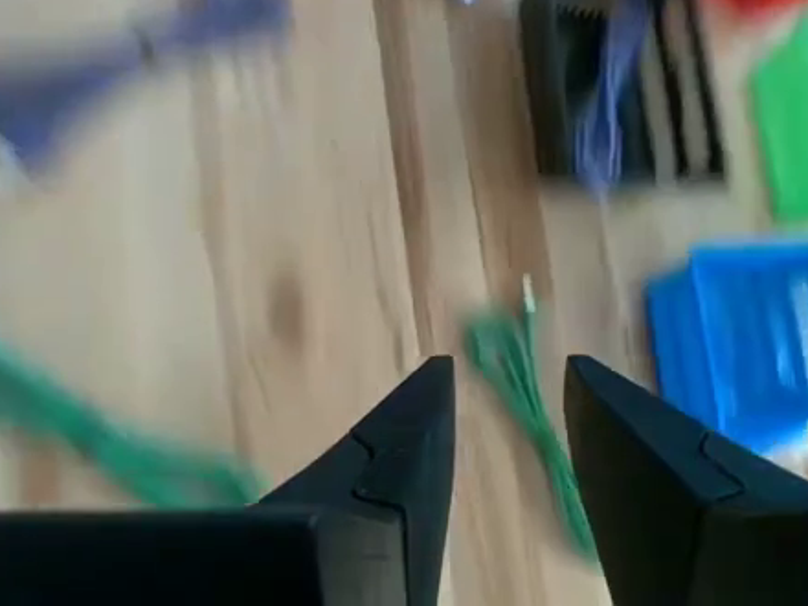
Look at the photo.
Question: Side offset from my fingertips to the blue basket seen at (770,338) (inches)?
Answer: right by 8.1 inches

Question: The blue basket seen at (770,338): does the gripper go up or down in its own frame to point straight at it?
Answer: down

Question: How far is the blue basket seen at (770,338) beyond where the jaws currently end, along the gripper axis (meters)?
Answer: 0.279 meters

